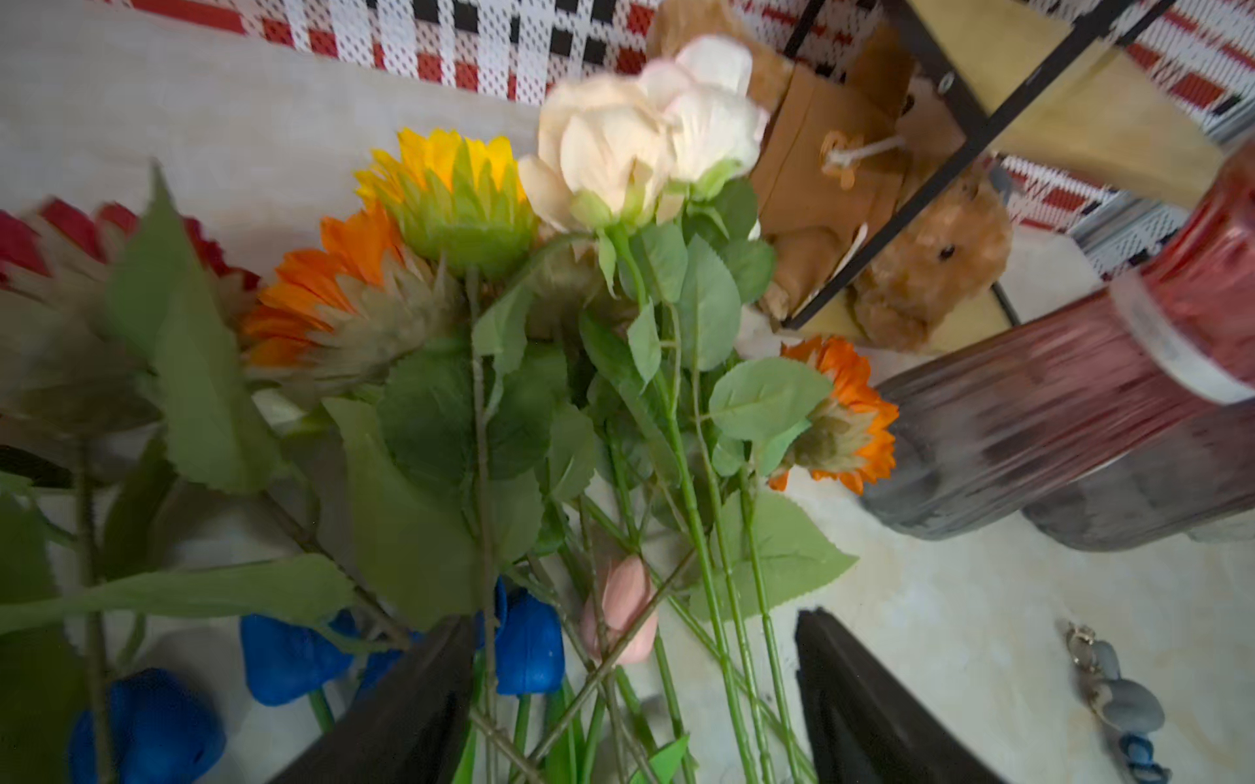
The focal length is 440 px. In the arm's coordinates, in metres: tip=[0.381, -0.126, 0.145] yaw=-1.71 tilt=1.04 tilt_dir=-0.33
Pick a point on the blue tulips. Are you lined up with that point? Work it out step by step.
Blue tulips: at (531, 645)
Where the gripper would land if lowered vertically: (554, 651)
Error right in the picture ≈ -0.010 m
Error up in the picture ≈ 0.003 m
Picture right, in the arm's axes = (cos(yaw), sin(yaw)) = (cos(-1.71), sin(-1.71)) = (-0.139, -0.990)
Picture up, in the arm's axes = (-sin(yaw), cos(yaw)) = (0.990, -0.139)
Move = error right · picture right + error up · picture up = -0.010 · (-0.139, -0.990) + 0.003 · (0.990, -0.139) = (0.004, 0.009) m
Target = tip + move = (0.381, -0.126) + (0.004, 0.009) = (0.385, -0.117) m
Length of the move = √(0.004² + 0.009²) = 0.010 m
Lined up (within 0.02 m)? 0.010 < 0.02, so yes
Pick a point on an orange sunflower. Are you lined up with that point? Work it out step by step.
Orange sunflower: at (339, 292)
Where the gripper would land if lowered vertically: (554, 651)
Error right in the picture ≈ -0.101 m
Error up in the picture ≈ 0.111 m
Picture right, in the arm's axes = (cos(yaw), sin(yaw)) = (cos(-1.71), sin(-1.71)) = (-0.139, -0.990)
Picture up, in the arm's axes = (-sin(yaw), cos(yaw)) = (0.990, -0.139)
Move = error right · picture right + error up · picture up = -0.101 · (-0.139, -0.990) + 0.111 · (0.990, -0.139) = (0.124, 0.085) m
Target = tip + move = (0.381, -0.126) + (0.124, 0.085) = (0.505, -0.041) m
Length of the move = √(0.124² + 0.085²) = 0.150 m
Lined up (within 0.02 m)? 0.150 ≥ 0.02, so no
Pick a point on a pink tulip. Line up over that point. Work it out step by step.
Pink tulip: at (621, 607)
Where the gripper would land if lowered vertically: (554, 651)
Error right in the picture ≈ 0.028 m
Error up in the picture ≈ 0.017 m
Picture right, in the arm's axes = (cos(yaw), sin(yaw)) = (cos(-1.71), sin(-1.71)) = (-0.139, -0.990)
Picture up, in the arm's axes = (-sin(yaw), cos(yaw)) = (0.990, -0.139)
Move = error right · picture right + error up · picture up = 0.028 · (-0.139, -0.990) + 0.017 · (0.990, -0.139) = (0.013, -0.030) m
Target = tip + move = (0.381, -0.126) + (0.013, -0.030) = (0.394, -0.156) m
Length of the move = √(0.013² + (-0.030)²) = 0.033 m
Lined up already (within 0.02 m)? 0.033 ≥ 0.02, so no
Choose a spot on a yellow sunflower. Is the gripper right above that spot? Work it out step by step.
Yellow sunflower: at (454, 189)
Where the gripper would land if lowered vertically: (554, 651)
Error right in the picture ≈ -0.067 m
Error up in the picture ≈ 0.156 m
Picture right, in the arm's axes = (cos(yaw), sin(yaw)) = (cos(-1.71), sin(-1.71)) = (-0.139, -0.990)
Picture up, in the arm's axes = (-sin(yaw), cos(yaw)) = (0.990, -0.139)
Move = error right · picture right + error up · picture up = -0.067 · (-0.139, -0.990) + 0.156 · (0.990, -0.139) = (0.164, 0.045) m
Target = tip + move = (0.381, -0.126) + (0.164, 0.045) = (0.545, -0.081) m
Length of the move = √(0.164² + 0.045²) = 0.170 m
Lined up (within 0.02 m)? 0.170 ≥ 0.02, so no
